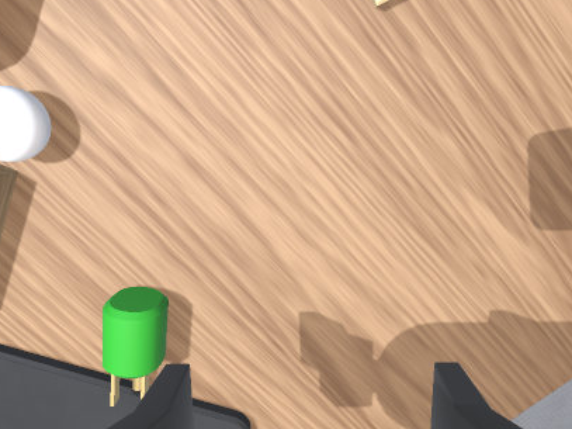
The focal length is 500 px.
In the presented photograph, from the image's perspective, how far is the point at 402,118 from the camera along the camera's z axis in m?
0.20

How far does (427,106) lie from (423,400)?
0.14 m

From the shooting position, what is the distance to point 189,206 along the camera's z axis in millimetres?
213

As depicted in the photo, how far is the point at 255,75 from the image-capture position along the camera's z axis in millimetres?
197

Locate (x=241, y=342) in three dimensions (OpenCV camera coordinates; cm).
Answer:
(-2.1, 5.9, 23.1)

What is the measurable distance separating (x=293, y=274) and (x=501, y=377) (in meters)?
0.11

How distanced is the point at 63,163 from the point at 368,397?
0.17 m

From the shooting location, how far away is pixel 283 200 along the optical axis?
0.690 ft

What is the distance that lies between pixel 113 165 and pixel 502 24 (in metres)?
0.16

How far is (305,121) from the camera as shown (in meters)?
0.20

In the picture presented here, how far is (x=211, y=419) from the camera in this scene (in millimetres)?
234

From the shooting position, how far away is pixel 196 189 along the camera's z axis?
0.21 meters

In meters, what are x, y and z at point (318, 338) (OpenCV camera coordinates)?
(0.015, 0.057, 0.228)

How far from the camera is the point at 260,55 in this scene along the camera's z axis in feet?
0.64
